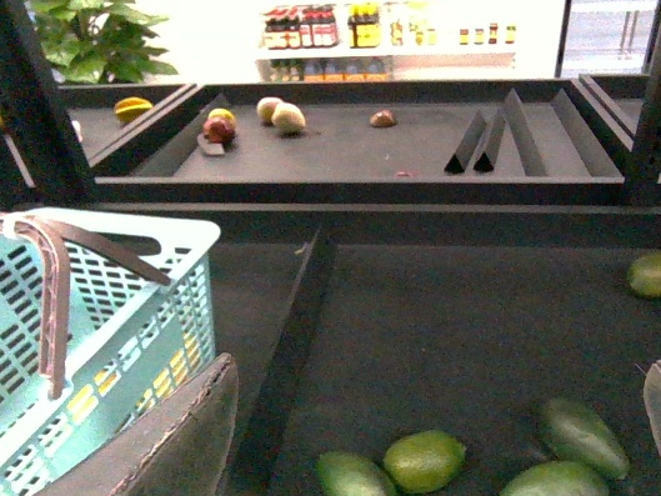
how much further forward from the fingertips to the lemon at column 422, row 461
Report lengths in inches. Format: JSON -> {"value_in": 9.9}
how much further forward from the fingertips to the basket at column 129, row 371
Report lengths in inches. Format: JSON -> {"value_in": 10.3}
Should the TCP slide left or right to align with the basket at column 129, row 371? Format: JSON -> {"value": "left"}
